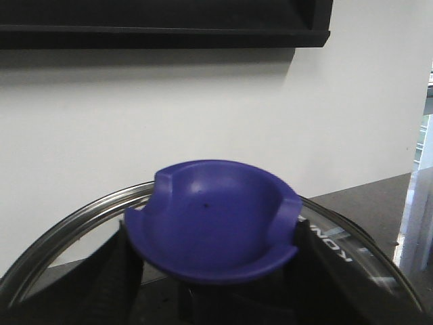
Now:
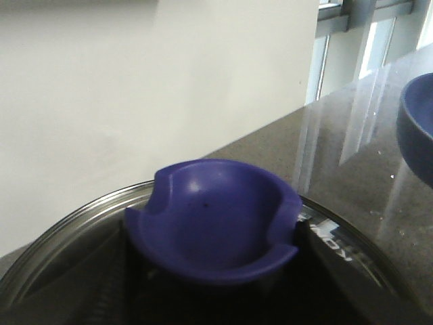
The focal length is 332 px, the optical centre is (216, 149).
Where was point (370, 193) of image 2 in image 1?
out of view
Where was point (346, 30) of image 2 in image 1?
out of view
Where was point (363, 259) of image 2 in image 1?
moved
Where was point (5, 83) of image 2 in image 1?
[187, 123]
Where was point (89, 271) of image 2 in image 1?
on the gripper
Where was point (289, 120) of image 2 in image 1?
[393, 182]
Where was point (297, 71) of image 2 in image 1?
[404, 138]
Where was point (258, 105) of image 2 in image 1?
[362, 163]
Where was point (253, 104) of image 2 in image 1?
[357, 162]
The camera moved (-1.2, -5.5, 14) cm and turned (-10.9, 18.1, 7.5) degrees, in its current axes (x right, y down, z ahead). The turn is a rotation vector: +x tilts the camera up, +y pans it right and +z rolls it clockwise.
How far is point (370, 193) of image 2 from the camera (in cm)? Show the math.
Same point in image 1: out of view, so can't triangulate
Depth ≈ 48.8 cm
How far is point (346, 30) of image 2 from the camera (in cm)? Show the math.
Same point in image 1: out of view, so can't triangulate
Depth ≈ 146.9 cm
